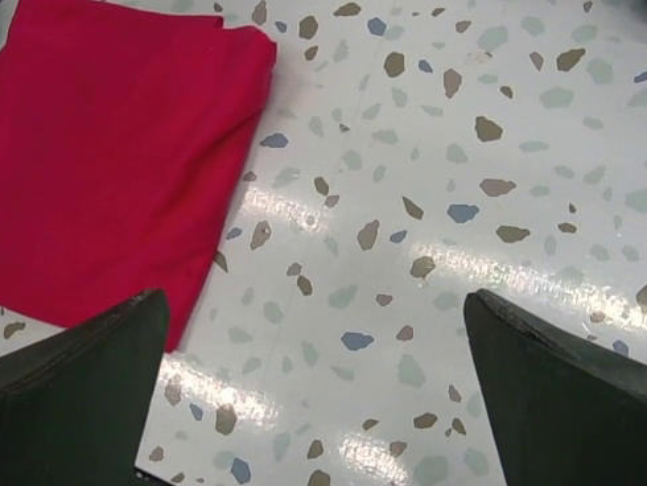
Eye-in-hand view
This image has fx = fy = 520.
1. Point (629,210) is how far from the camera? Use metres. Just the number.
0.304
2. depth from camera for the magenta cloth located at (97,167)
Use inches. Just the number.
14.5
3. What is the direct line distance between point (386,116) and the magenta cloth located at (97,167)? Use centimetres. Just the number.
20.7
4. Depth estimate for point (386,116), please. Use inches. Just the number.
13.6
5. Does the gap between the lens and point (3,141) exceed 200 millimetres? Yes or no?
Yes.
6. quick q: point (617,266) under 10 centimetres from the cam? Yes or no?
No.
